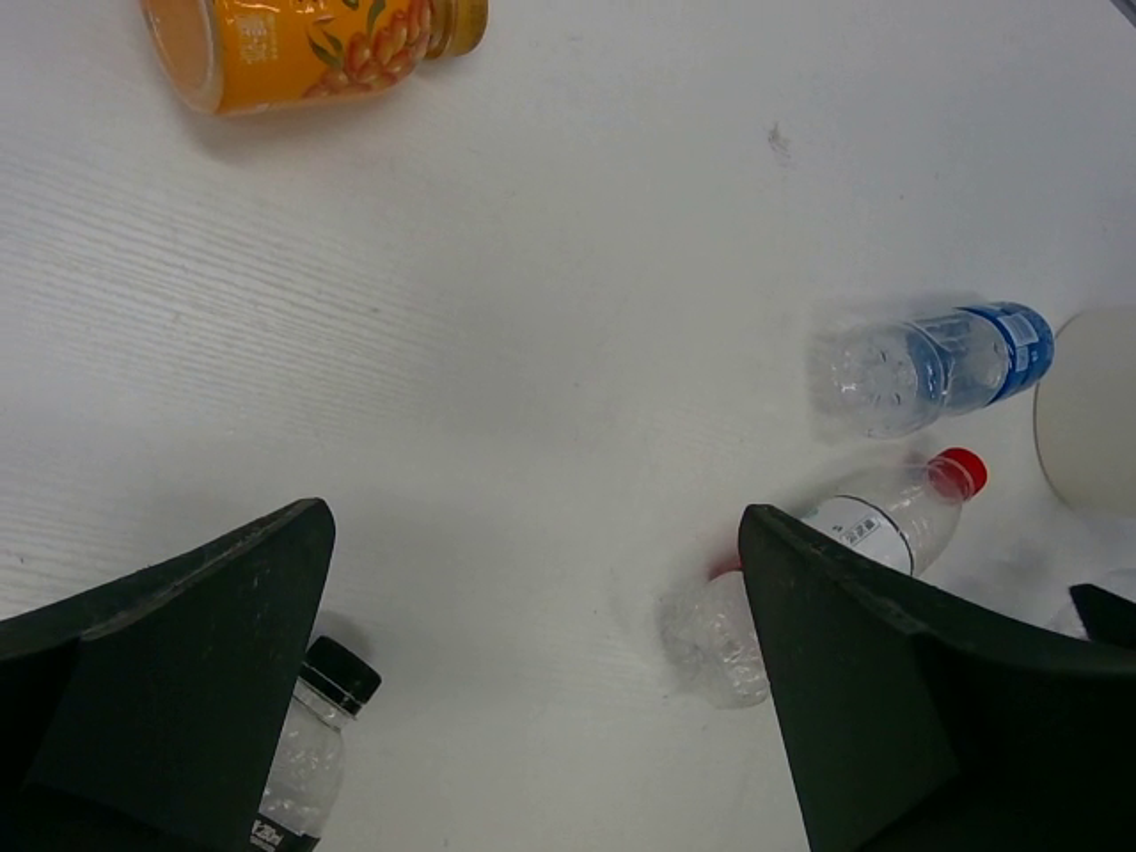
Prompt: How far into the scene is the orange bottle near [235, 54], counting from the camera, in centimeters? A rough figure will do. Digits only.
Response: 21

Prompt: Give me the width of the blue-labelled bottle near [906, 373], please. (Unit: centimeters) A rough figure will do. Digits only.
Response: 6

Prompt: Estimate the true distance between the blue-labelled bottle near [906, 373] and the black cap near [332, 670]. (Unit: centimeters) A rough figure will do. Digits only.
Response: 33

Prompt: In the real world, how long is the blue-labelled bottle near [906, 373], in centimeters? A rough figure will do. Digits only.
Response: 14

